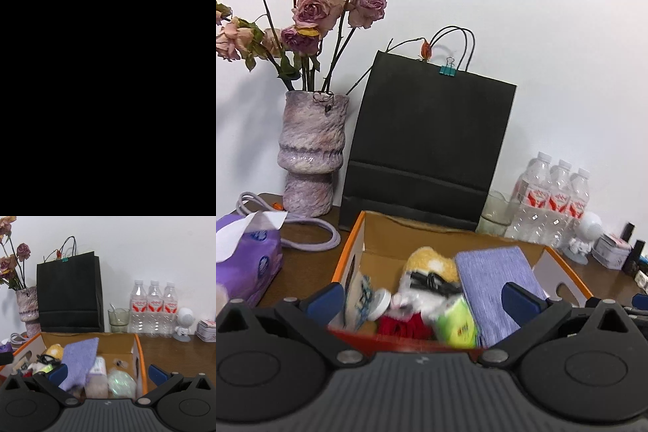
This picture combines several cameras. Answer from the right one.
<question>Distance of the surface at (x=458, y=265) relative to the folded lavender cloth at (x=494, y=283)? Tell me briefly.</question>
<answer>Roughly 5.3cm.</answer>
<question>Can you tell how far the orange-rimmed cardboard box at (x=565, y=266) is from the camera? Tell me briefly.</question>
<answer>35.6cm from the camera.</answer>
<question>If I'm looking through this camera, how far away is the folded lavender cloth at (x=494, y=283)? Answer in a sentence.</question>
<answer>Its depth is about 28.7cm.</answer>
<question>Checking: how far is the yellow-and-white plush toy at (x=431, y=269) from my camera right now? Answer in a sentence.</question>
<answer>I'd estimate 29.7cm.</answer>
